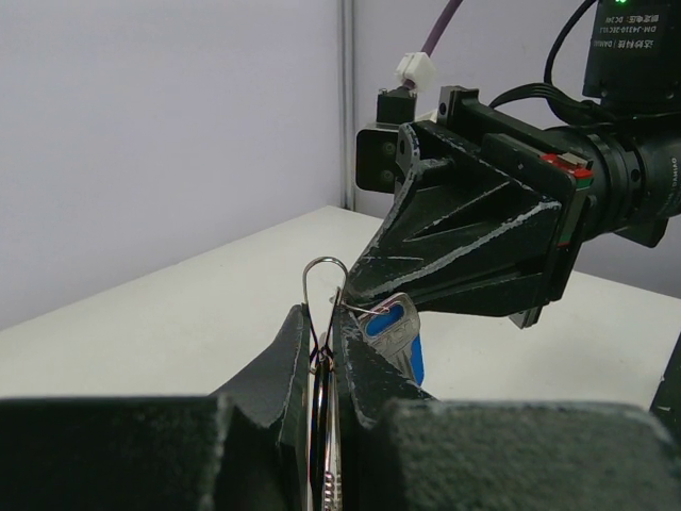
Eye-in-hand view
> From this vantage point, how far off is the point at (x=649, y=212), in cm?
The z-distance from the camera to the point at (x=649, y=212) is 23.0 centimeters.
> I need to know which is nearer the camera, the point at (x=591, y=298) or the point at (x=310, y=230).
Of the point at (x=591, y=298) and the point at (x=310, y=230), the one in front from the camera's view is the point at (x=591, y=298).
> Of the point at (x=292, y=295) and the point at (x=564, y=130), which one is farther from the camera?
Between the point at (x=564, y=130) and the point at (x=292, y=295), the greater distance from the camera belongs to the point at (x=292, y=295).
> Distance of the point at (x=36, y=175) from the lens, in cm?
The camera is separated from the point at (x=36, y=175) by 61.8 centimeters.
